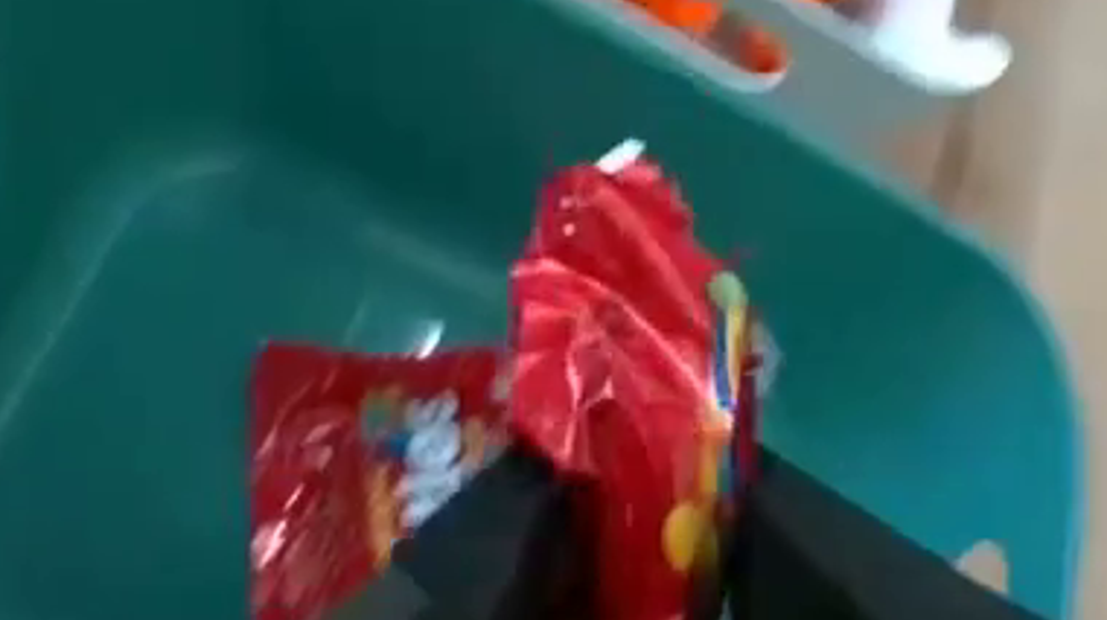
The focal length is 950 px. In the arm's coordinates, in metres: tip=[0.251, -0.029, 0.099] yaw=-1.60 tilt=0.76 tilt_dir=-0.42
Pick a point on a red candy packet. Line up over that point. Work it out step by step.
Red candy packet: at (624, 376)
Where the gripper would land: (441, 568)
Offset right in the picture ~ -0.010 m (measured parallel to the ground, though from here the point appears right of the landing spot)
Offset up in the picture ~ 0.008 m
Picture right, in the arm's axes = (cos(yaw), sin(yaw)) = (cos(-1.60), sin(-1.60)) = (-0.029, -1.000)
Picture up, in the arm's axes = (-sin(yaw), cos(yaw)) = (1.000, -0.029)
Move = offset right * picture right + offset up * picture up = -0.010 * (-0.029, -1.000) + 0.008 * (1.000, -0.029) = (0.008, 0.010) m
Target = tip + move = (0.251, -0.029) + (0.008, 0.010) = (0.259, -0.019) m
Distance to move = sqrt(0.008**2 + 0.010**2) = 0.013 m
Lined up before the move (within 0.02 m)? 0.013 < 0.02, so yes
